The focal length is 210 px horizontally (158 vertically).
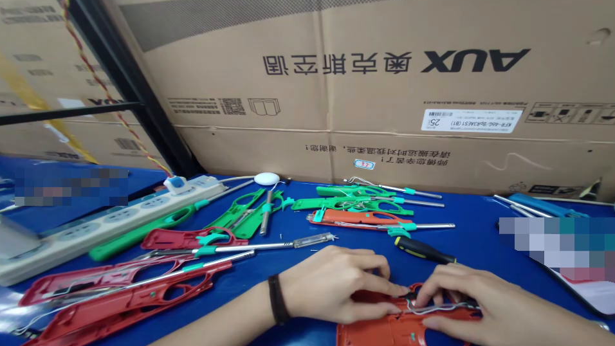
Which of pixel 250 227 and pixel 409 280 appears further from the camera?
pixel 250 227

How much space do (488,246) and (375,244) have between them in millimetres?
180

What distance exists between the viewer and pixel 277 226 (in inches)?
14.96

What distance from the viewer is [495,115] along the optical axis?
26.7 centimetres

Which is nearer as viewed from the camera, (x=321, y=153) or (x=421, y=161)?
(x=421, y=161)

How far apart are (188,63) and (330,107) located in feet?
0.889

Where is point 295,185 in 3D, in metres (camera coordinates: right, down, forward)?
(-0.024, 0.037, 0.510)

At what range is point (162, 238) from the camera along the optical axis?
0.389m

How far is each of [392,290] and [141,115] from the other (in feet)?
1.991

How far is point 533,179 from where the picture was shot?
0.323 metres

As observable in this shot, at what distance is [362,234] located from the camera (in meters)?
0.327

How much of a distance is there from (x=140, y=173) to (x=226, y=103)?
1.417 ft

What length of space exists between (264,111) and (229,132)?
117 millimetres

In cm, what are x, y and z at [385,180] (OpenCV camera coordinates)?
(17.3, 2.1, 43.3)

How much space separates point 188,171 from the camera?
0.609 m

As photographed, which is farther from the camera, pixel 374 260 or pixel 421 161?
pixel 421 161

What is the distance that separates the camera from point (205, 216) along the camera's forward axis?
0.452 metres

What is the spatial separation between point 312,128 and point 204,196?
283mm

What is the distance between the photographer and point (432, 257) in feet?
0.850

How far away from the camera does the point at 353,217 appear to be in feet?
1.147

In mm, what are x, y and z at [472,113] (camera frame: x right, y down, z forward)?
(263, -126, 278)
